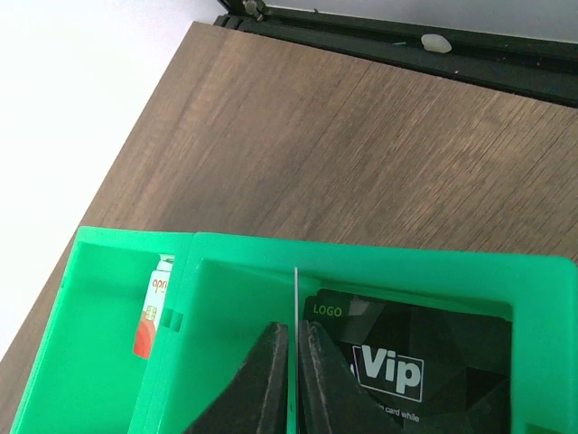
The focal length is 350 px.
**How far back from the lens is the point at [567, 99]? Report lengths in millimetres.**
That's 171 millimetres.

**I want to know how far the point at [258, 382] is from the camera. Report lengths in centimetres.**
It's 6.4 centimetres away.

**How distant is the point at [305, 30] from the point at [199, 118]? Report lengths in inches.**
roughly 5.2 inches

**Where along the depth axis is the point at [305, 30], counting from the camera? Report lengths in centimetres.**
Looks like 33.4 centimetres.

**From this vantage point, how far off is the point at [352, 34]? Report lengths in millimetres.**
Around 301 millimetres.

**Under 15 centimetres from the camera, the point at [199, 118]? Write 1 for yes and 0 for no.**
0

